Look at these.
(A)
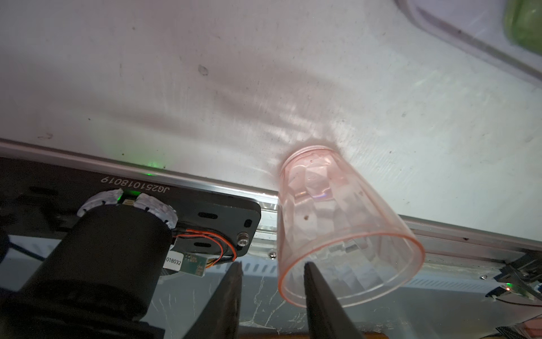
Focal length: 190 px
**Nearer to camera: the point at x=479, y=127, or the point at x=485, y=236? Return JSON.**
{"answer": "point at x=479, y=127"}

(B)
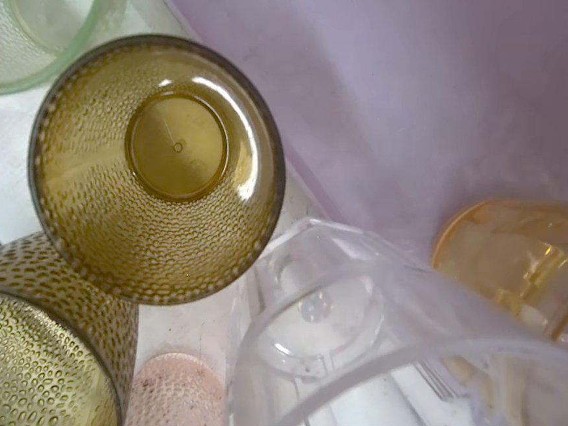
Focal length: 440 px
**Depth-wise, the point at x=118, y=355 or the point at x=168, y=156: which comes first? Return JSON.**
{"answer": "point at x=118, y=355"}

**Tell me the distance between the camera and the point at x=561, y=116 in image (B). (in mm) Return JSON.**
{"answer_mm": 217}

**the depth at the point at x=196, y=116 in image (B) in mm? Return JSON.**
{"answer_mm": 192}

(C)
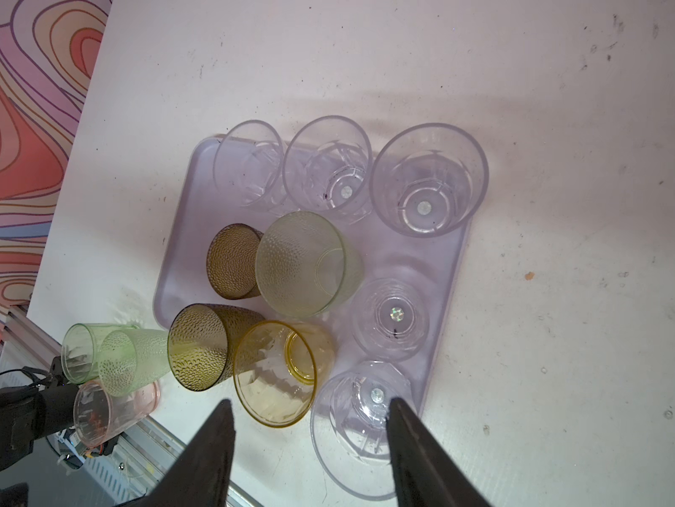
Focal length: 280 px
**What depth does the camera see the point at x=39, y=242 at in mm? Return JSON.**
{"answer_mm": 548}

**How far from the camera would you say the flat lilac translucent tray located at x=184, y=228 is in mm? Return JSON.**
{"answer_mm": 402}

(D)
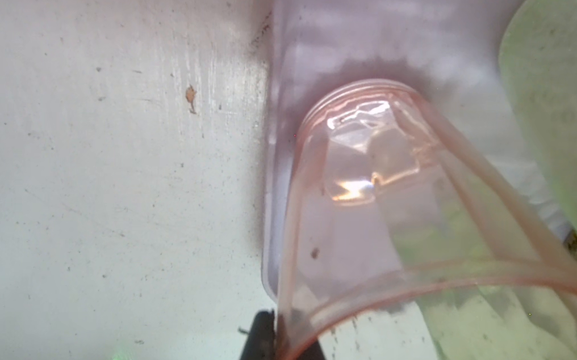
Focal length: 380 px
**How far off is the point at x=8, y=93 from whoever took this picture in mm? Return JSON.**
{"answer_mm": 125}

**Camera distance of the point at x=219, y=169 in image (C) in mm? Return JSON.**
{"answer_mm": 393}

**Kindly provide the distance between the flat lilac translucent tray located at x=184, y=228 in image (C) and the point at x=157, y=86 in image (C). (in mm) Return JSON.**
{"answer_mm": 256}

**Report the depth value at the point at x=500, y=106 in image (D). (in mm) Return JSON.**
{"answer_mm": 140}

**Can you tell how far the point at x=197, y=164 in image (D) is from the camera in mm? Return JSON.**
{"answer_mm": 151}

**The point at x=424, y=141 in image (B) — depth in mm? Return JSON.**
{"answer_mm": 210}

